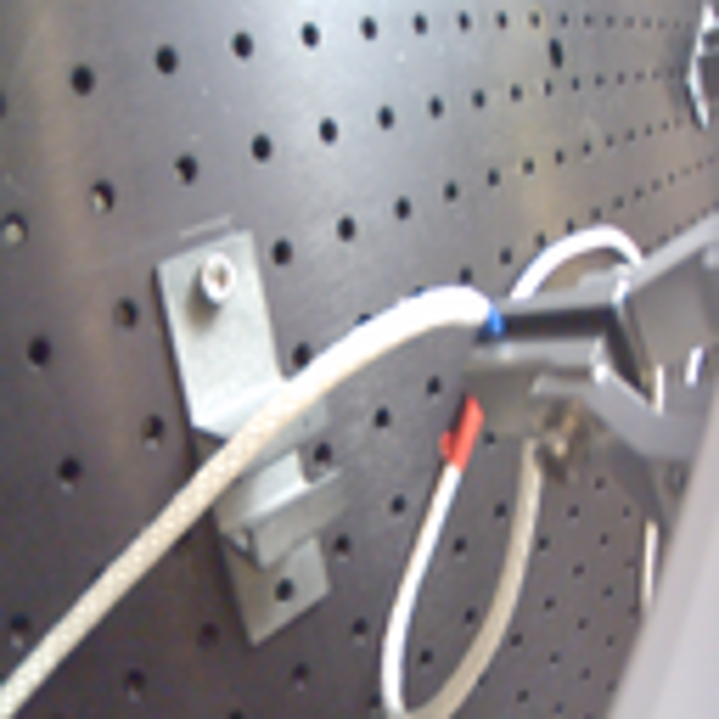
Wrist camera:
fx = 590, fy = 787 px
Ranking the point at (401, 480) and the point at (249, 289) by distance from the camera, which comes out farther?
The point at (401, 480)
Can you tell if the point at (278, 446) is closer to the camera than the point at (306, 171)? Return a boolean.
True
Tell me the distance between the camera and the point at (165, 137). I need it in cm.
15.1 cm
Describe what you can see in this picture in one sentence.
A pale woven cord runs in front of a bent metal bracket bolted to a dark perforated panel, with more looped cord, a red tag and blurry grey hardware on the right.
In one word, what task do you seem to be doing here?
Routing
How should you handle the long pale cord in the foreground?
Grip it gently and guide it without kinking it or pulling it tight.
